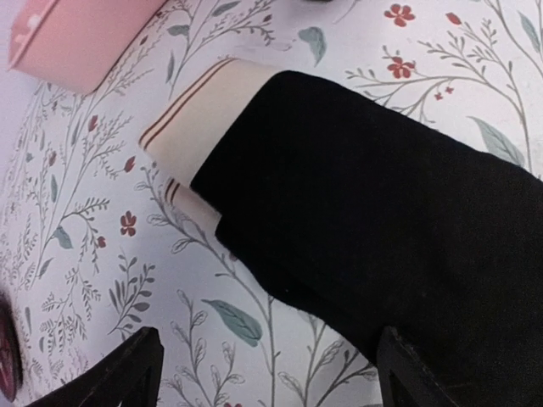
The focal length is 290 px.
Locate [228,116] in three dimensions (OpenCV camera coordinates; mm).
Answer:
(-16, -33, 110)

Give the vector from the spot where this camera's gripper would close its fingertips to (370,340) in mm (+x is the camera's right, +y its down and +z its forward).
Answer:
(38, 2, 3)

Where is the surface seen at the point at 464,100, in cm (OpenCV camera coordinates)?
(8.6, -4.4, 10.3)

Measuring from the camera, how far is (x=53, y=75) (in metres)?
0.17

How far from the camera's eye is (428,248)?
9.1 cm

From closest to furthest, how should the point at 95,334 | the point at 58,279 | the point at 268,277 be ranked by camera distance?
the point at 268,277, the point at 95,334, the point at 58,279

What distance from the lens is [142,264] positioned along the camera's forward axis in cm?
15.5

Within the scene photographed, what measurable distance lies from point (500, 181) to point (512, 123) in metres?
0.03

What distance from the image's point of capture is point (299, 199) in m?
0.10

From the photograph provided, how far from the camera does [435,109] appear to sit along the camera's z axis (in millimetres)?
108

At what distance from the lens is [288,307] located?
0.12 metres

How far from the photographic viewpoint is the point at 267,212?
0.351 ft

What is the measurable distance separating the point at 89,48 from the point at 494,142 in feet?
0.87

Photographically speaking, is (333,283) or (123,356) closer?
(123,356)

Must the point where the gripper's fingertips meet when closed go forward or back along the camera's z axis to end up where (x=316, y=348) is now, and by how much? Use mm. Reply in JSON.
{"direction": "forward", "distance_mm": 17}

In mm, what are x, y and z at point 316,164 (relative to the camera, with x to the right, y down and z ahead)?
(17, -13, 104)

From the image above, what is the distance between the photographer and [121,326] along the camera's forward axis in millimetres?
156

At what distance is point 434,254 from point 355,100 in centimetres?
6.6

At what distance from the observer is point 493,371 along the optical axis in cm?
7.1

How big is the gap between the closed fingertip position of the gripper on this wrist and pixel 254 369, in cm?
3.9

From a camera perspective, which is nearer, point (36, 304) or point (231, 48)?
point (231, 48)

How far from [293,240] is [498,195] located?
81mm

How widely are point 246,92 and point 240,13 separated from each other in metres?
0.09

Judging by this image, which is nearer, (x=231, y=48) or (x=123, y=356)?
(x=123, y=356)

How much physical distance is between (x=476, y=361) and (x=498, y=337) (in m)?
0.01

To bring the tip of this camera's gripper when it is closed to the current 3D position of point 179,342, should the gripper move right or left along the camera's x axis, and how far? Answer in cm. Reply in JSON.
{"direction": "left", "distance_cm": 4.9}

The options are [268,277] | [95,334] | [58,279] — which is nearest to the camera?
[268,277]
